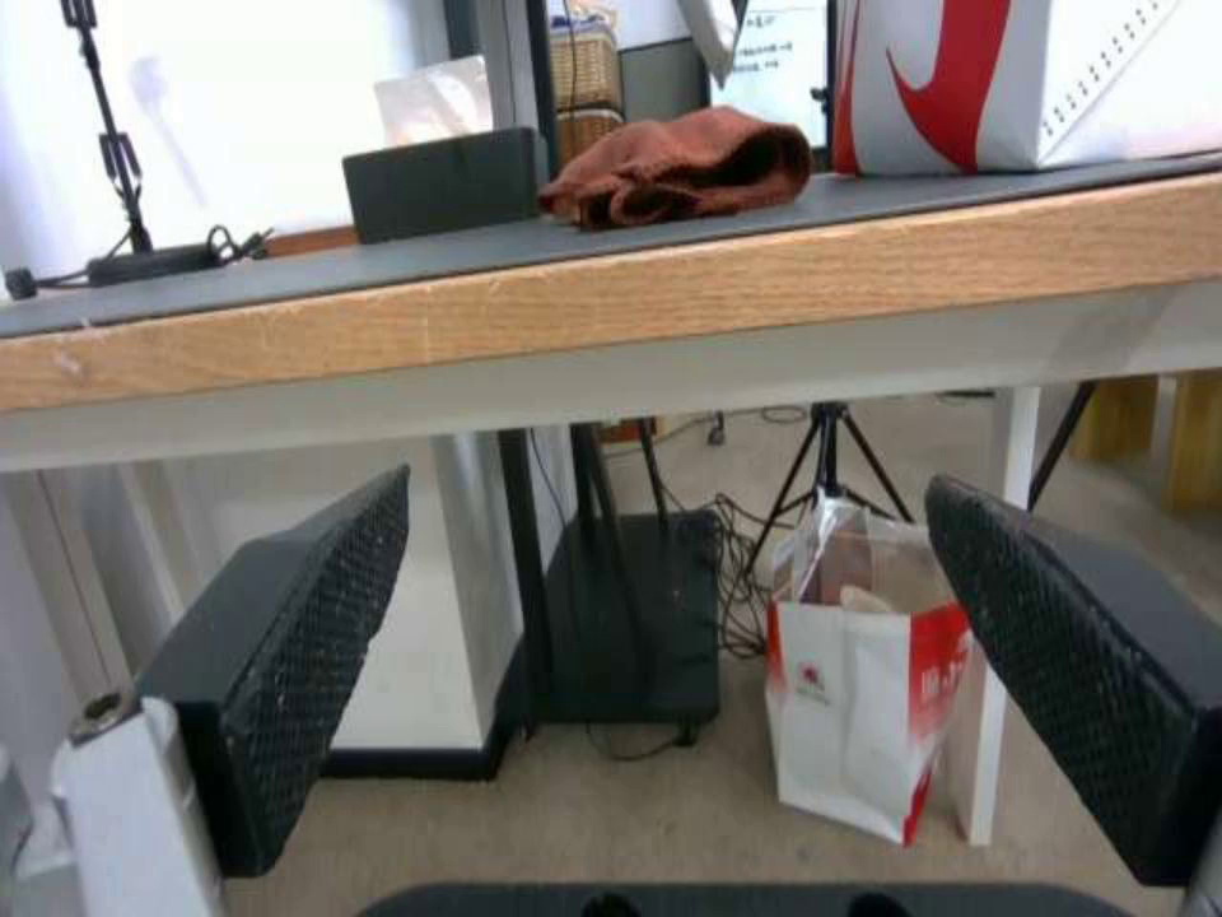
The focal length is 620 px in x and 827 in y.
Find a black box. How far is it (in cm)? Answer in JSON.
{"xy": [477, 180], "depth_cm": 72.5}
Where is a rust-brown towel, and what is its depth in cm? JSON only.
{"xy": [719, 161], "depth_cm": 28.3}
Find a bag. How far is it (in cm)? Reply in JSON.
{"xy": [867, 625], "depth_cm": 88.3}
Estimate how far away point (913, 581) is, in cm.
106.8
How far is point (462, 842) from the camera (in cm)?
103.6
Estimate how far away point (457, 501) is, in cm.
104.8
